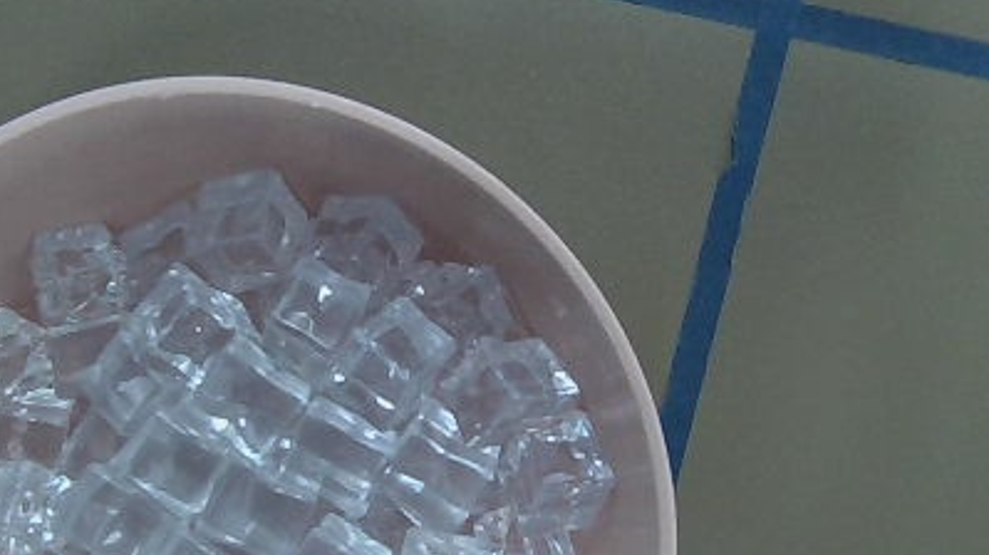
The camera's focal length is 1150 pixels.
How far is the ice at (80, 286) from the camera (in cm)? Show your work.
Physical size: about 2.5 cm
Edge pixels: (69, 226), (87, 321)
Size in the image = sqrt((87 - 69)^2 + (321 - 226)^2) = 97 px
Distance = focal length * physical size / size in the image = 1150 * 2.5 / 97 = 29.6 cm
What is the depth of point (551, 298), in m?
0.264
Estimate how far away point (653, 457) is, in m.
0.242
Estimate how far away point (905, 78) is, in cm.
32.6
